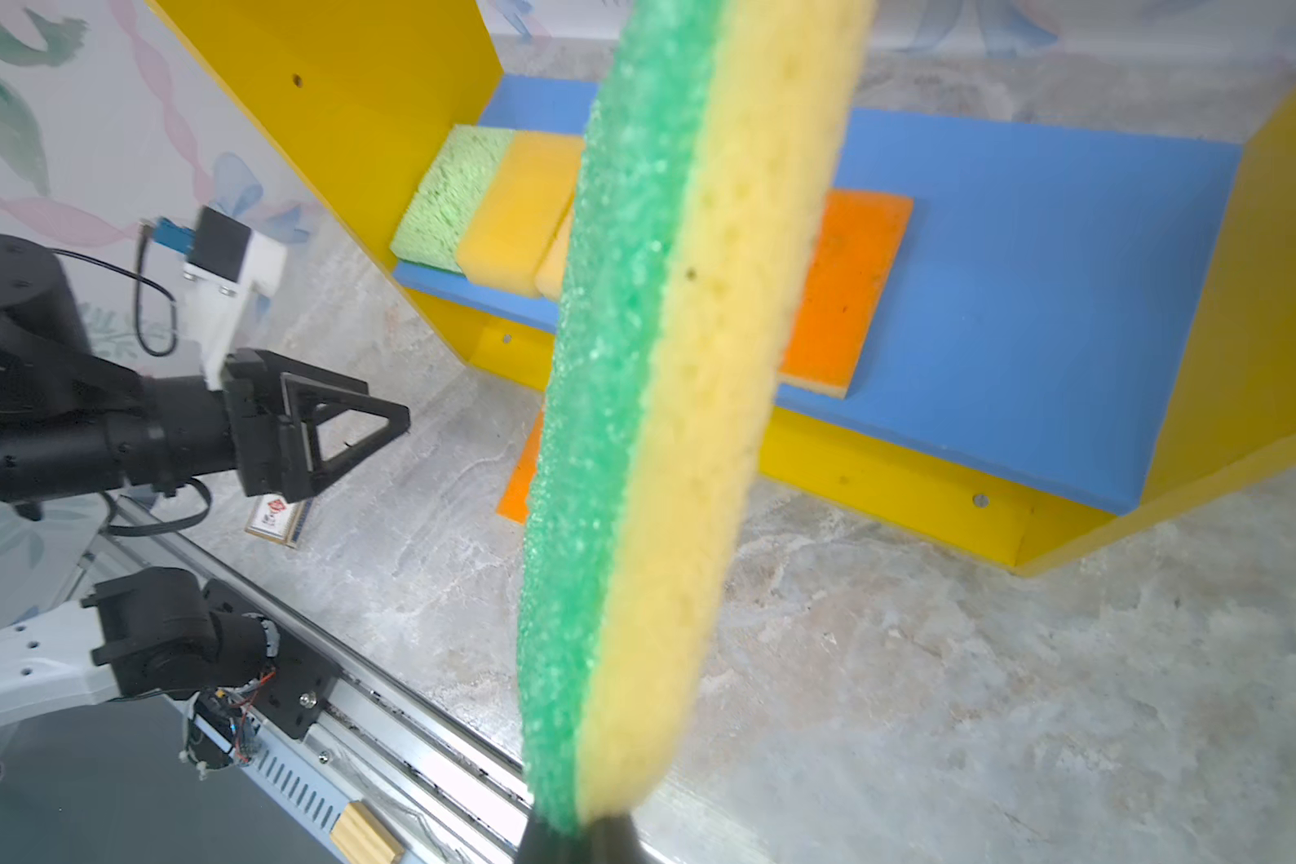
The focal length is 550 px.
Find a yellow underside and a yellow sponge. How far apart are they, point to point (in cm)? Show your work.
Yellow underside: pixel (791, 49), depth ≈ 6.0 cm
Yellow sponge: pixel (524, 206), depth ≈ 39.0 cm
Difference in the image plane ≈ 15.6 cm
Depth difference = 39.0 - 6.0 = 33.0 cm
Distance = √(difference in the image plane² + depth difference²) = √(15.6² + 33.0²) = 36.5 cm
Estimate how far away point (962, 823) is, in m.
0.349
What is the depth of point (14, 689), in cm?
37.1
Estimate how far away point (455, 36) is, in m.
0.427
